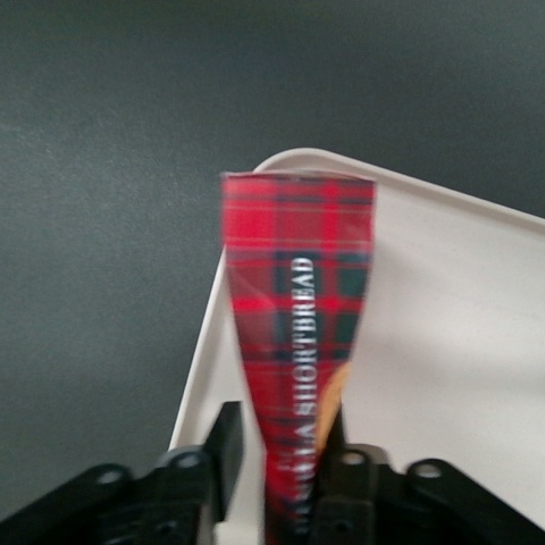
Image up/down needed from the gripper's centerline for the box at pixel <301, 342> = up
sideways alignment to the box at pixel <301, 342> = 10 mm right
